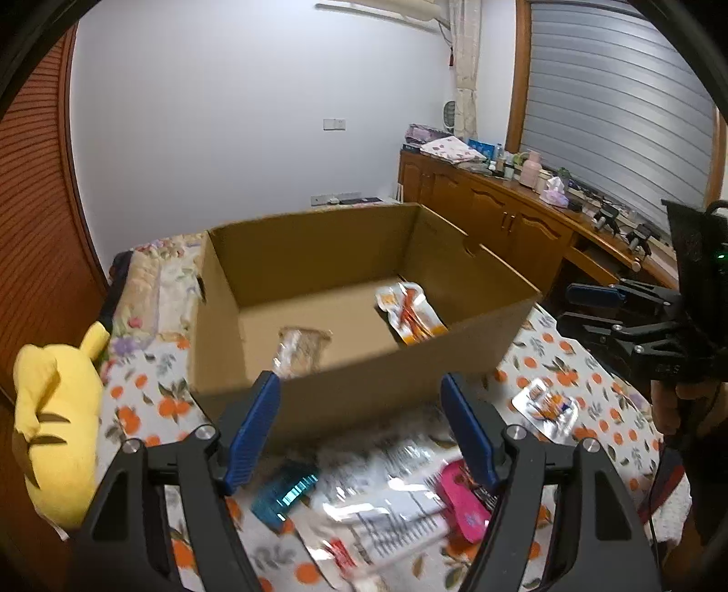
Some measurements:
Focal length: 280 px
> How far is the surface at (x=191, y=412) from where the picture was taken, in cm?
23.7 cm.
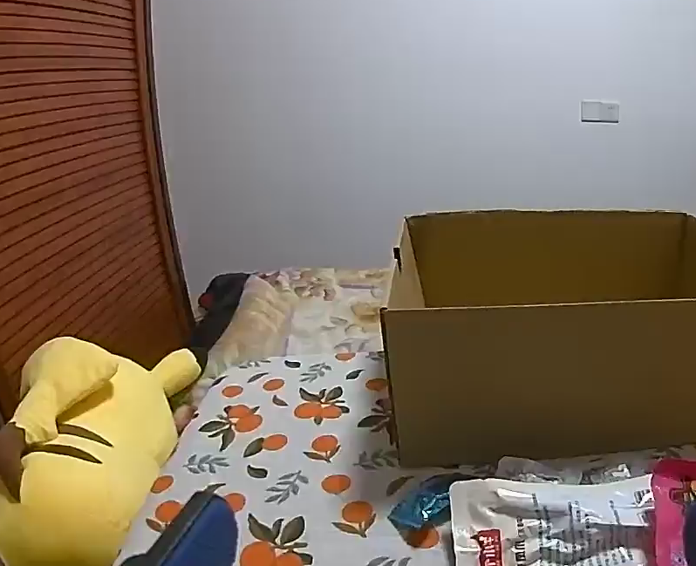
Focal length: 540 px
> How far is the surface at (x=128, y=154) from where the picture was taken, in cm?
113.7 cm.
